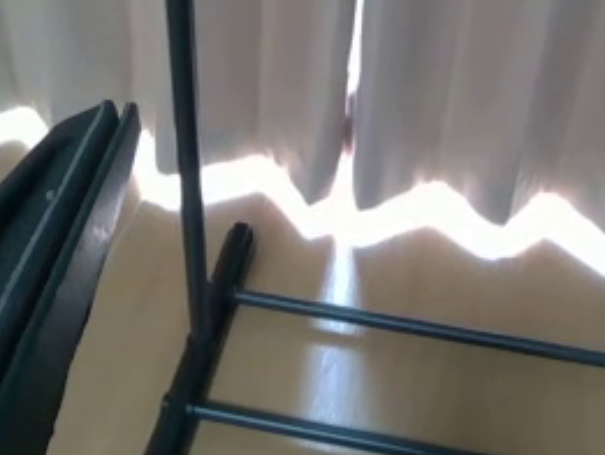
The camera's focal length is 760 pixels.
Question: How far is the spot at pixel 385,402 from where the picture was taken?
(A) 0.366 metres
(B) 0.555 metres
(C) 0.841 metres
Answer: C

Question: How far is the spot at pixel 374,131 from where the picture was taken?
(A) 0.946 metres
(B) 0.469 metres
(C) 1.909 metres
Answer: A

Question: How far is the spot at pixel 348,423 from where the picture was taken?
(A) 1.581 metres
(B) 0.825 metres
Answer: B

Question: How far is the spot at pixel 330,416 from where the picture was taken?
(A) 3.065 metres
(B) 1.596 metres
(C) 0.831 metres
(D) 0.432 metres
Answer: C

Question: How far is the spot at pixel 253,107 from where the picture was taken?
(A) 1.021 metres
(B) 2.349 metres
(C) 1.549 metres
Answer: A

